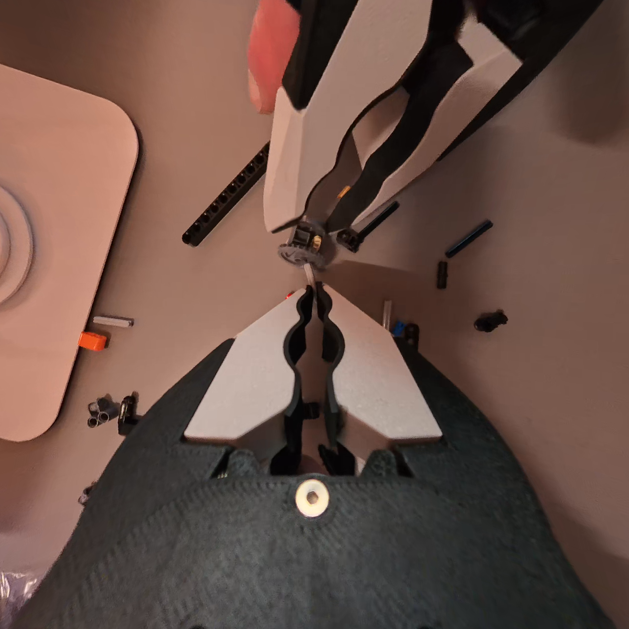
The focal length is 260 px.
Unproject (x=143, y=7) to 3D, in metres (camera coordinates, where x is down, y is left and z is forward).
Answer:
(-0.191, 0.106, 0.164)

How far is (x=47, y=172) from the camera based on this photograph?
0.166 metres

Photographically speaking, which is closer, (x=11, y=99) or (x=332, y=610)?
(x=332, y=610)

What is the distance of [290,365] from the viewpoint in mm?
88

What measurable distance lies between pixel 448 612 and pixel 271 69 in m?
0.148

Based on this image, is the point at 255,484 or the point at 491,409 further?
the point at 491,409

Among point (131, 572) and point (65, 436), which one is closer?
point (131, 572)

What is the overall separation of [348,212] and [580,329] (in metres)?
0.157

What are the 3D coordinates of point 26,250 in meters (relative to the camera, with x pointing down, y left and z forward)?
(-0.040, 0.179, 0.164)

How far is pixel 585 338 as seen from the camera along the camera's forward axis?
0.160 m

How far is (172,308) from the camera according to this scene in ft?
0.558

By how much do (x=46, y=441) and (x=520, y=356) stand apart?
310mm

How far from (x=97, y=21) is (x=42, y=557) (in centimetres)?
35.0

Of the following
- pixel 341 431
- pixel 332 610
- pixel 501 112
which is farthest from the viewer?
pixel 501 112

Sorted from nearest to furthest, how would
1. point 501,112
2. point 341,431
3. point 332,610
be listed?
point 332,610
point 341,431
point 501,112

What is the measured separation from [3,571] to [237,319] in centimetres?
23.6

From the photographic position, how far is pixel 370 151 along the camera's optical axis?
131mm

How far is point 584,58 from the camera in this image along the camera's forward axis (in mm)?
155

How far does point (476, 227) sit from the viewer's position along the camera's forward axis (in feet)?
0.528

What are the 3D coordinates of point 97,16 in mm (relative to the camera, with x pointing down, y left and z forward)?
(-186, 136, 165)

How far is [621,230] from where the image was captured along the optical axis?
15.7 centimetres

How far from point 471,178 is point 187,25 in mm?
198

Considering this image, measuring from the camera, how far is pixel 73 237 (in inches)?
6.58
